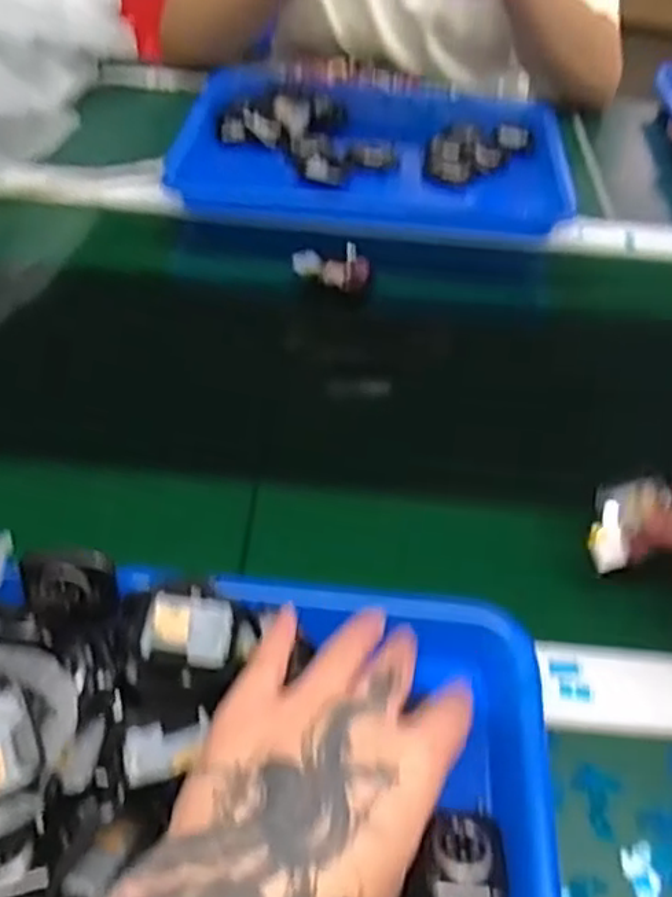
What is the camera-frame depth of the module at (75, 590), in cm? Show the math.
Edge pixels: (22, 586), (118, 586)
Real span across the view ~ 4.4 cm
Span in pixels = 118 - 22 = 96 px
Focal length ~ 840 px
Distance from the camera = focal length * real span / span in pixels = 840 * 4.4 / 96 = 38.5 cm
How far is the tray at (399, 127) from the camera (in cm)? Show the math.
Edge pixels: (172, 142), (574, 186)
Real span across the view ~ 36.7 cm
Span in pixels = sqrt((574 - 172)**2 + (186 - 142)**2) = 404 px
Distance from the camera = focal length * real span / span in pixels = 840 * 36.7 / 404 = 76.3 cm
